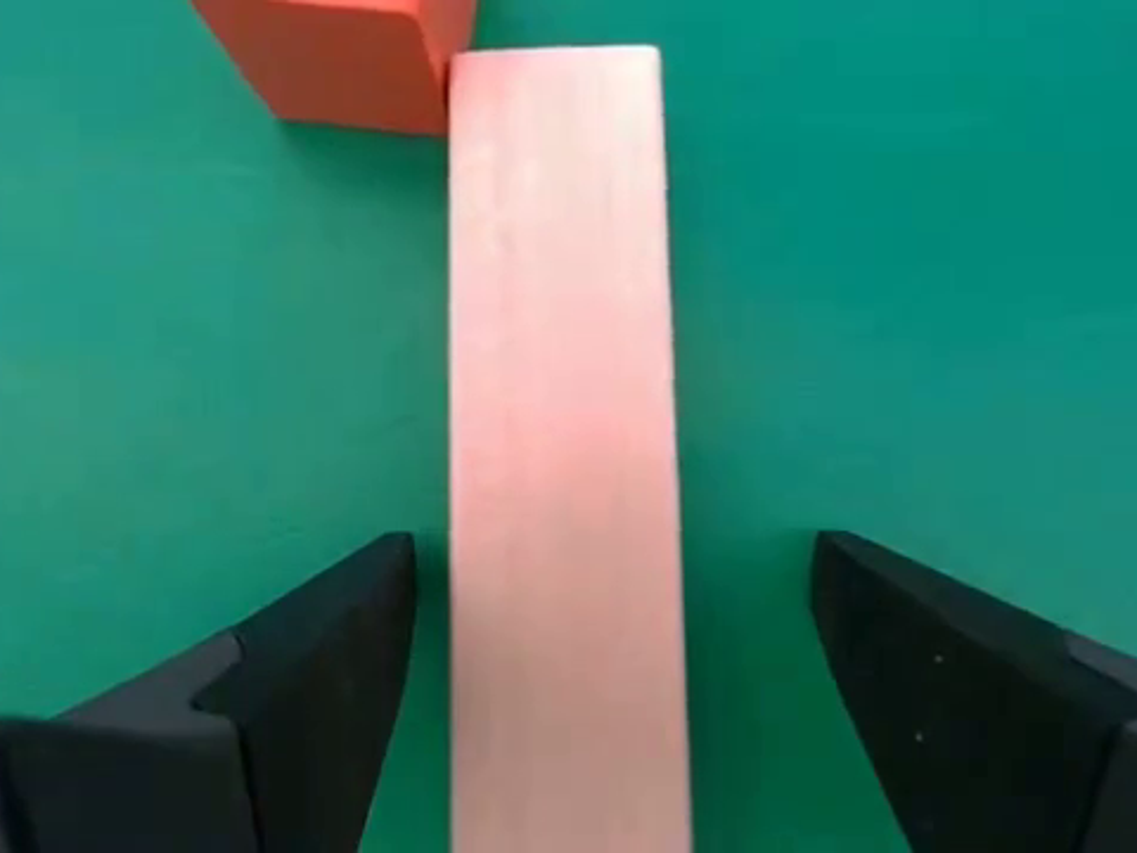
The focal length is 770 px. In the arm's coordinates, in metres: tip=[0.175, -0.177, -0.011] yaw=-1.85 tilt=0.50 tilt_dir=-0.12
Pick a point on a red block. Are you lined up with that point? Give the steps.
Red block: at (344, 55)
Going straight down, the gripper lands at: (611, 562)
Gap right in the picture ≈ -0.034 m
Gap up in the picture ≈ 0.065 m
Picture right, in the arm's axes = (cos(yaw), sin(yaw)) = (cos(-1.85), sin(-1.85)) = (-0.276, -0.961)
Picture up, in the arm's axes = (-sin(yaw), cos(yaw)) = (0.961, -0.276)
Move = gap right · picture right + gap up · picture up = -0.034 · (-0.276, -0.961) + 0.065 · (0.961, -0.276) = (0.072, 0.015) m
Goal = tip + move = (0.175, -0.177) + (0.072, 0.015) = (0.247, -0.162) m
Length of the move = √(0.072² + 0.015²) = 0.074 m
Lined up (within 0.02 m)? 0.074 ≥ 0.02, so no
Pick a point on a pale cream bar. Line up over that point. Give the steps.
Pale cream bar: at (562, 406)
Going straight down, the gripper lands at: (611, 562)
Gap right in the picture ≈ -0.006 m
Gap up in the picture ≈ 0.019 m
Picture right, in the arm's axes = (cos(yaw), sin(yaw)) = (cos(-1.85), sin(-1.85)) = (-0.276, -0.961)
Picture up, in the arm's axes = (-sin(yaw), cos(yaw)) = (0.961, -0.276)
Move = gap right · picture right + gap up · picture up = -0.006 · (-0.276, -0.961) + 0.019 · (0.961, -0.276) = (0.020, 0.001) m
Goal = tip + move = (0.175, -0.177) + (0.020, 0.001) = (0.195, -0.176) m
Length of the move = √(0.020² + 0.001²) = 0.02002 m
Lined up before moving (within 0.02 m)? 0.02002 ≥ 0.02, so no
